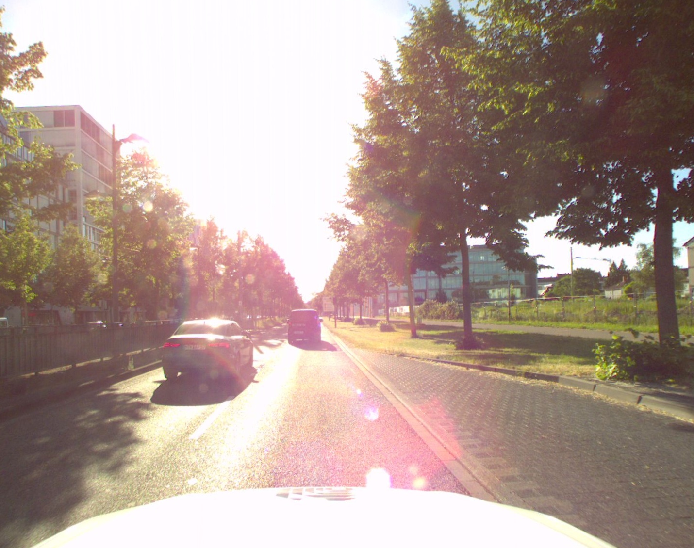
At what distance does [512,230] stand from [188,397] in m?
10.5

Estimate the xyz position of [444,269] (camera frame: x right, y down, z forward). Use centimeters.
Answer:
(546, -17, 2768)

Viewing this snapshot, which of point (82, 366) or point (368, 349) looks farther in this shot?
point (368, 349)

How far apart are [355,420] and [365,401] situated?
140 centimetres

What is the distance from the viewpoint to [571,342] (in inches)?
717

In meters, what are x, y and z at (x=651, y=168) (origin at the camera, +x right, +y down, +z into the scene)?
(4.81, -1.64, 8.13)

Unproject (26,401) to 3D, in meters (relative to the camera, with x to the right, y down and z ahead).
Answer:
(-5.31, 2.07, 7.23)

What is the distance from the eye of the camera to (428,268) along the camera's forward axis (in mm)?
27247

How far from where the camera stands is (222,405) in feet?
25.4

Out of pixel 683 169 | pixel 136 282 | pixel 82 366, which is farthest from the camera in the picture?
pixel 136 282

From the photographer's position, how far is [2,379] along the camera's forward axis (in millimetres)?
7370

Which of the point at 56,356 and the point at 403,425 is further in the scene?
the point at 56,356

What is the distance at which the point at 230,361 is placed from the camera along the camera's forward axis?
1006 cm

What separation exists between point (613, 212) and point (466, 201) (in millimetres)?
6086

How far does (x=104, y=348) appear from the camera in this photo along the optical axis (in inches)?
447

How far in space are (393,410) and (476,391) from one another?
2.00m

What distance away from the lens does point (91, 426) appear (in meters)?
6.28

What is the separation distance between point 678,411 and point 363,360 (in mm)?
9891

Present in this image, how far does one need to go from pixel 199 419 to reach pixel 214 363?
3.06m

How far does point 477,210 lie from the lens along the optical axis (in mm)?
16803

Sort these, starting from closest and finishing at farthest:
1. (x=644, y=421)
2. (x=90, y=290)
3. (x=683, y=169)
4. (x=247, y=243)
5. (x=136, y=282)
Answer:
(x=644, y=421), (x=683, y=169), (x=136, y=282), (x=247, y=243), (x=90, y=290)

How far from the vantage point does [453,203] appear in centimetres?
1847
